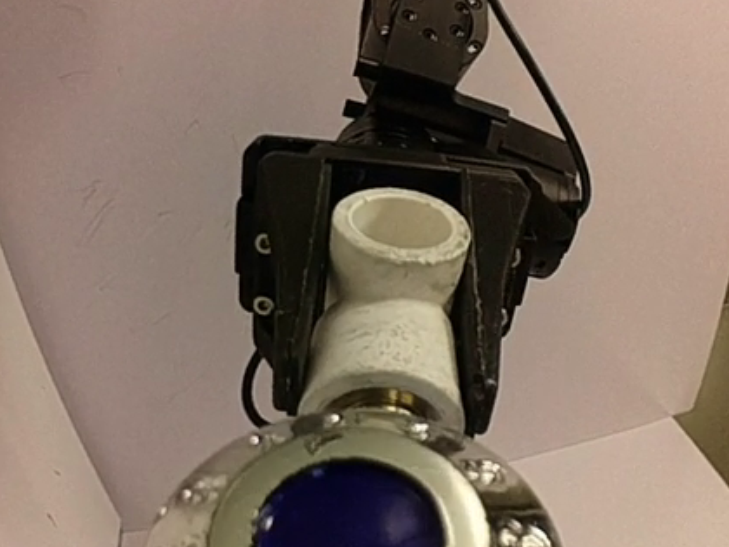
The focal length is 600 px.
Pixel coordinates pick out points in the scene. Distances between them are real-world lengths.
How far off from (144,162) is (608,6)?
0.535m

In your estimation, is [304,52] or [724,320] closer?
[304,52]

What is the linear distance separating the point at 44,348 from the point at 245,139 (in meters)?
0.342

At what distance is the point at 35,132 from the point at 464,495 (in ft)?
1.947

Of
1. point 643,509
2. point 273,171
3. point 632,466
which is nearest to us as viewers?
point 273,171

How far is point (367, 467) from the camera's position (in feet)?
0.265

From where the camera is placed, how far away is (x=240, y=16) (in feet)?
1.746

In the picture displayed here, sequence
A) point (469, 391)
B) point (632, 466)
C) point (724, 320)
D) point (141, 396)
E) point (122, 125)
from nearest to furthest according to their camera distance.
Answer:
1. point (469, 391)
2. point (122, 125)
3. point (141, 396)
4. point (632, 466)
5. point (724, 320)

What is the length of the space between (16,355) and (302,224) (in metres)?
0.532

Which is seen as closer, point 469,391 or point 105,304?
point 469,391

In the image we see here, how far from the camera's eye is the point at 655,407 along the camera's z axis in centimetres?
92.7

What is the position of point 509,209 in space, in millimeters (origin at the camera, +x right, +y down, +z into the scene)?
(40, -18, 163)

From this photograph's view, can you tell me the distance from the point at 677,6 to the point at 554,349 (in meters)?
0.491

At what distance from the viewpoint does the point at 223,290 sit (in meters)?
0.657

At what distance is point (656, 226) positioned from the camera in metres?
0.753

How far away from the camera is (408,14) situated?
10.14 inches

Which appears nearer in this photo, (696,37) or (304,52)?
(304,52)

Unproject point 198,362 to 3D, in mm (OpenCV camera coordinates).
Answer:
(-198, 105, 691)

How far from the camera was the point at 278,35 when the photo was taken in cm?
54.8

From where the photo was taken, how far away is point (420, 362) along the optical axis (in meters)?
0.121

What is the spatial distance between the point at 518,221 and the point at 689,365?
0.911m

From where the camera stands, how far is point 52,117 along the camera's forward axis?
528 mm

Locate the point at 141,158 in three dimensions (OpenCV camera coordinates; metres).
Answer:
(-0.224, -0.117, 0.570)
